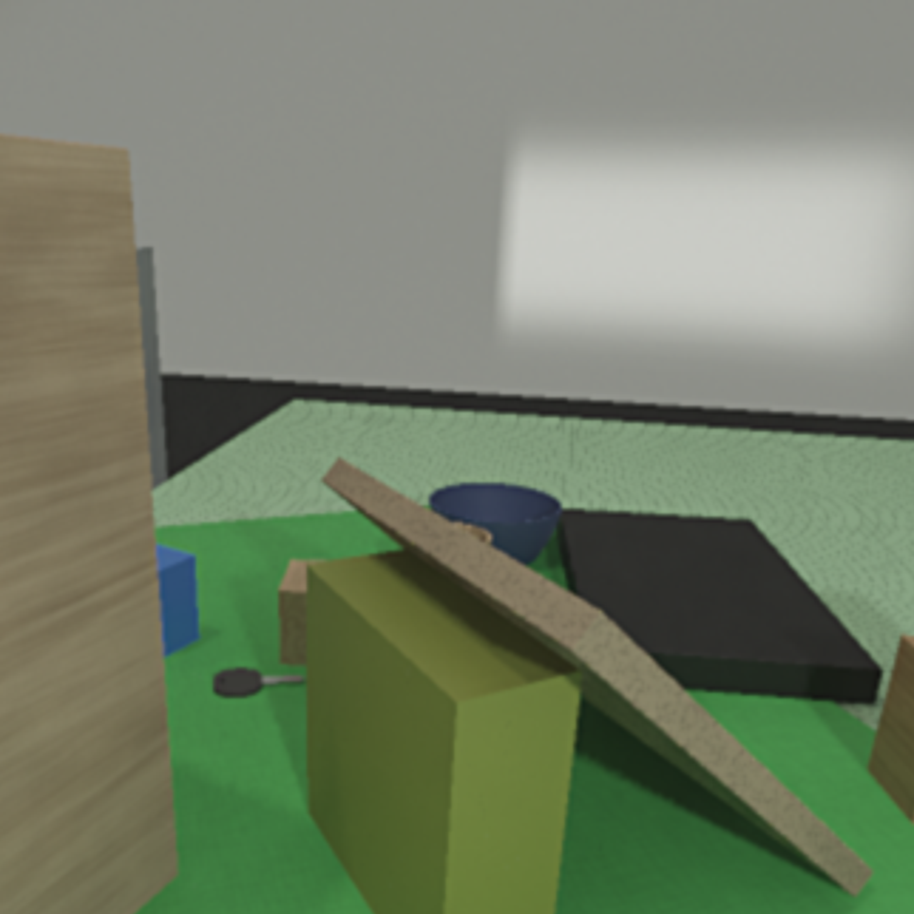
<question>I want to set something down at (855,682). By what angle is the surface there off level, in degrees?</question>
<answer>88</answer>
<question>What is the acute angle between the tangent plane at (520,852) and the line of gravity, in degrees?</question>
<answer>0</answer>
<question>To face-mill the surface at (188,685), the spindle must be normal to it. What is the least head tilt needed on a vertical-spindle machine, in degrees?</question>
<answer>0</answer>
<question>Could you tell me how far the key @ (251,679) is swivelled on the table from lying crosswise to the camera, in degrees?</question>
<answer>11</answer>
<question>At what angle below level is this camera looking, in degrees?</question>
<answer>15</answer>
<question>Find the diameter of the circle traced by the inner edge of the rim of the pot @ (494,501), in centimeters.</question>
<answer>9.7</answer>
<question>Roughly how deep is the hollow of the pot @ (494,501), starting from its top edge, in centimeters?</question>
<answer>3.3</answer>
